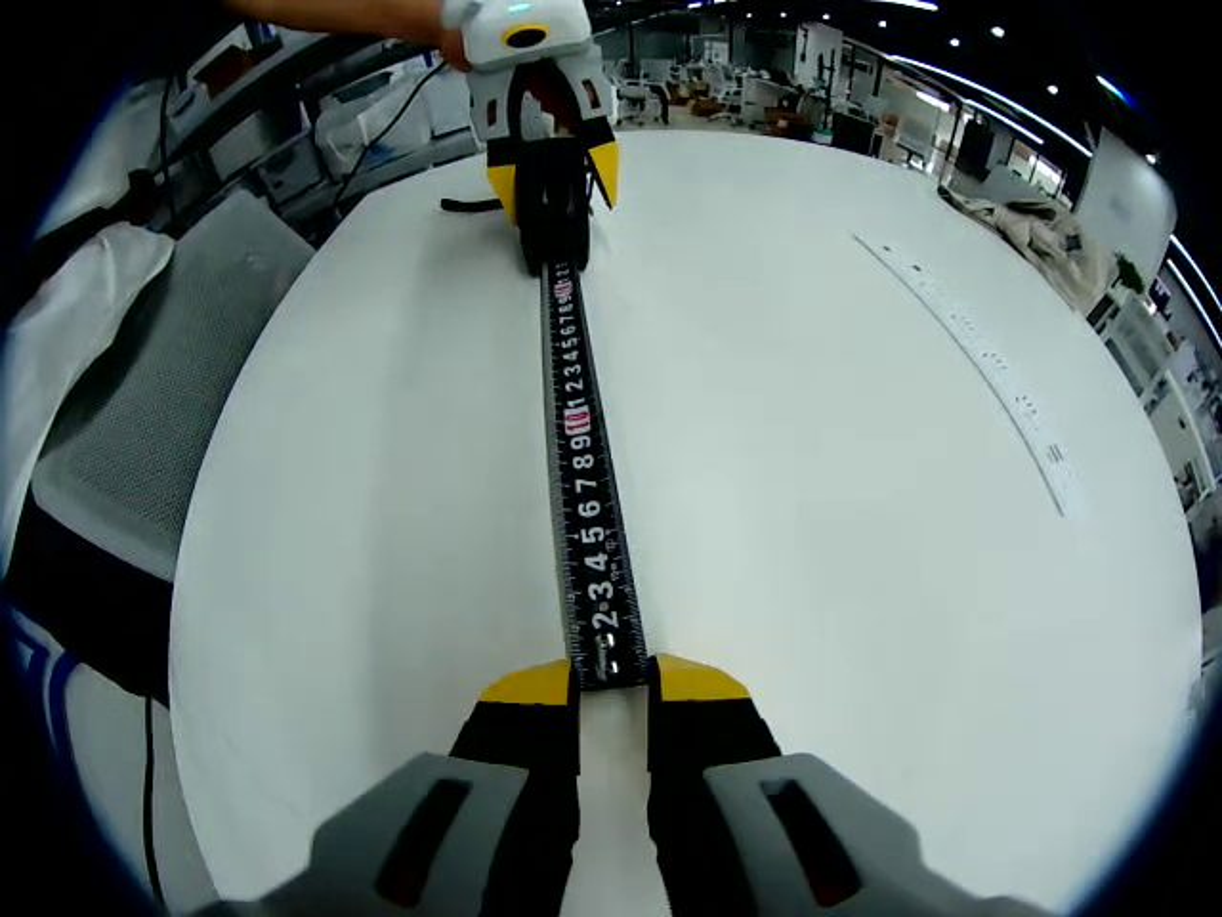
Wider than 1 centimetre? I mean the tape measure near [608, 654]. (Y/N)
Y
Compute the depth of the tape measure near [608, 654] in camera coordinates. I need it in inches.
4.5
